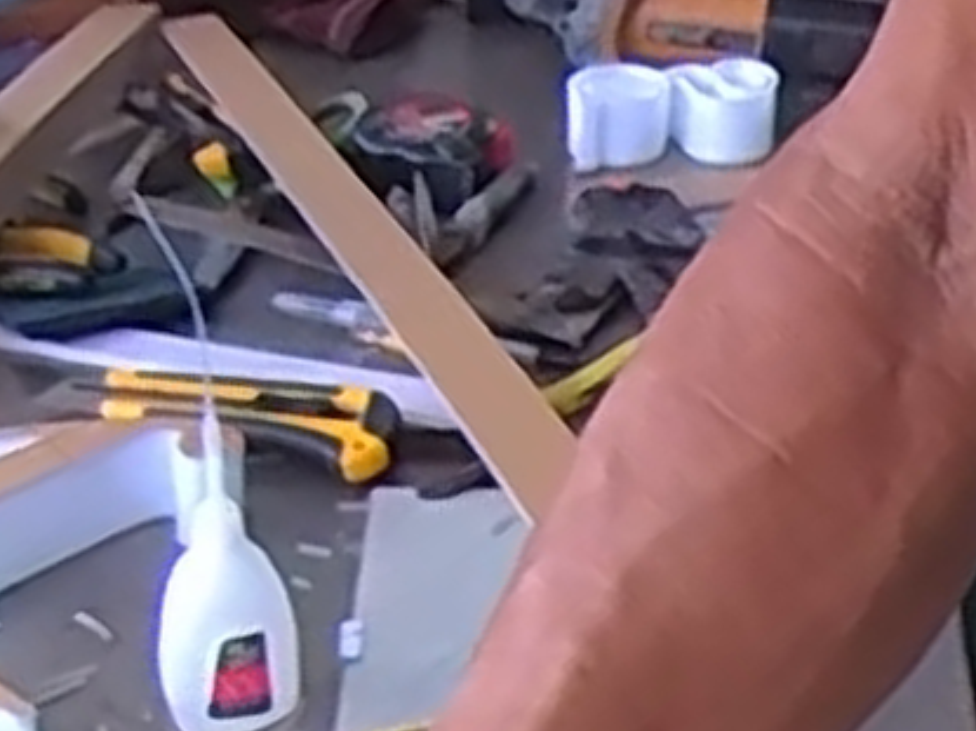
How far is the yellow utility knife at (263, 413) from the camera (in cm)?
75.9
